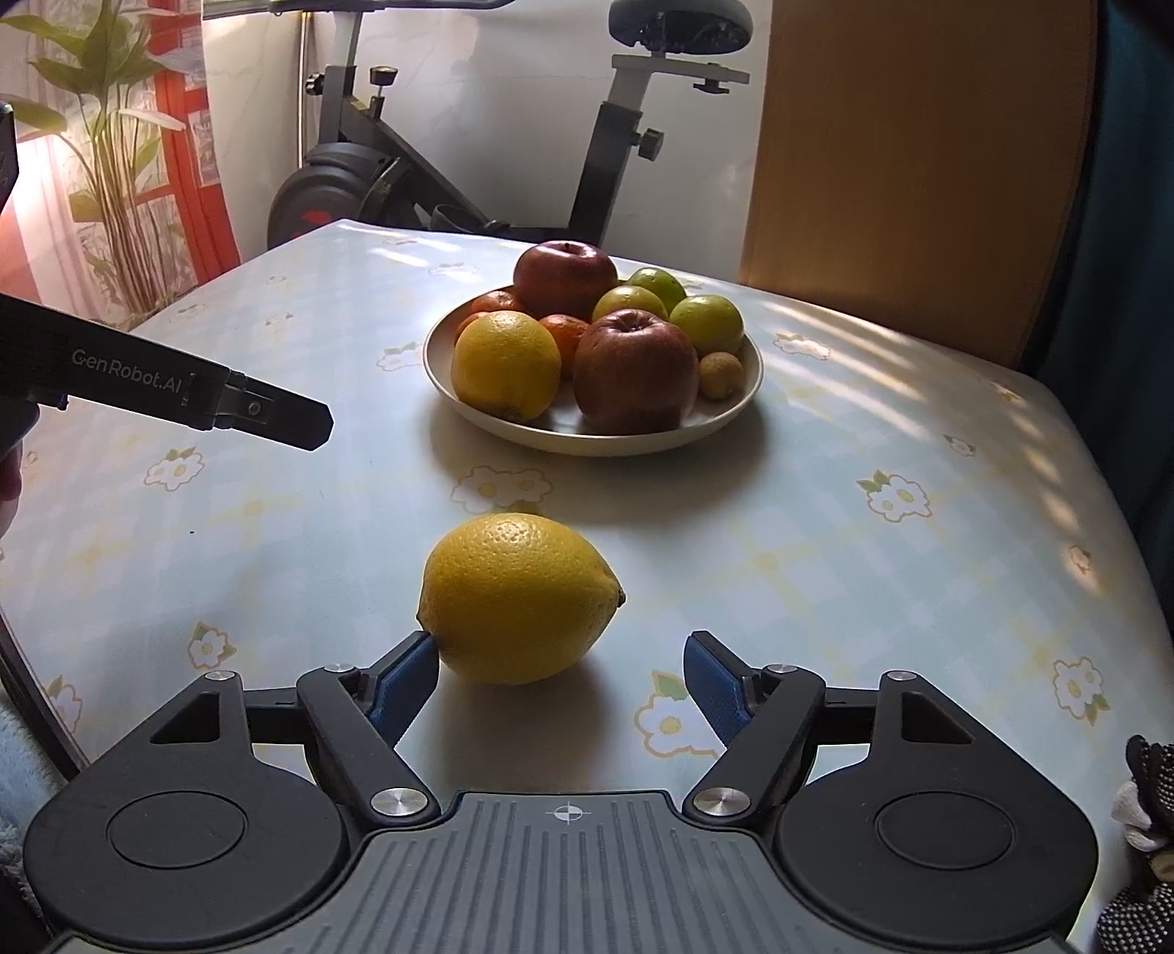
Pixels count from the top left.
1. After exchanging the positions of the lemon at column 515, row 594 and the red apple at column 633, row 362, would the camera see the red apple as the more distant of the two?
No.
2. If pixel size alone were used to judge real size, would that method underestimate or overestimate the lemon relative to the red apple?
Overestimate.
